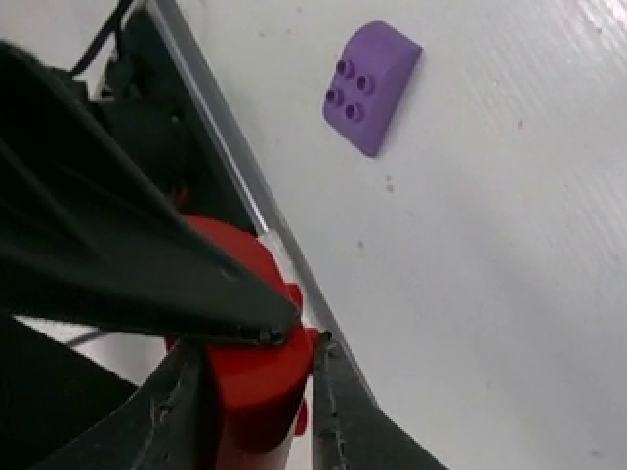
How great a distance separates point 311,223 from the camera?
45.6 centimetres

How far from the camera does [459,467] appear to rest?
1.286 ft

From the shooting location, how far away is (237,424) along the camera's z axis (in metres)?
0.129

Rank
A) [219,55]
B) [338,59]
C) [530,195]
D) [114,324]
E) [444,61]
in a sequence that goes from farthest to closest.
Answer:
[219,55], [338,59], [444,61], [530,195], [114,324]

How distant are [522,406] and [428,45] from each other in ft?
0.584

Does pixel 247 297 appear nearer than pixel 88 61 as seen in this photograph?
Yes

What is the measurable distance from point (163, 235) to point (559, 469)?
27.2cm

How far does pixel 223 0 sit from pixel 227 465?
0.409 metres

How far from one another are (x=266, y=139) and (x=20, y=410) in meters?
0.347

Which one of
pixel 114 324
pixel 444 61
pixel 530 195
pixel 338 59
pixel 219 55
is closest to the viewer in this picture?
pixel 114 324

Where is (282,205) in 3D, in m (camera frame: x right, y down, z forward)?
(-0.020, -0.018, 0.473)

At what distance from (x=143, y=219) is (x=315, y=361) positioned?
0.043 m

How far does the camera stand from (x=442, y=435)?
399 mm

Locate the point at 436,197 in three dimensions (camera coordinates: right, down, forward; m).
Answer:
(0.061, -0.018, 0.384)

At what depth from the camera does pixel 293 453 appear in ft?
1.644

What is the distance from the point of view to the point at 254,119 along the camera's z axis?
1.586 ft

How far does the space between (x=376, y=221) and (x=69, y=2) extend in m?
0.378

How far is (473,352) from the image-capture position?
1.240ft

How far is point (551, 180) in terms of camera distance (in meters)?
0.335

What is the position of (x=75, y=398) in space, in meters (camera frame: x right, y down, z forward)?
(-0.048, 0.033, 0.152)

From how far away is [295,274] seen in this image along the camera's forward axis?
47.1 cm

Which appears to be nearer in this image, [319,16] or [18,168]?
[18,168]

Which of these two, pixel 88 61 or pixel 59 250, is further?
pixel 88 61
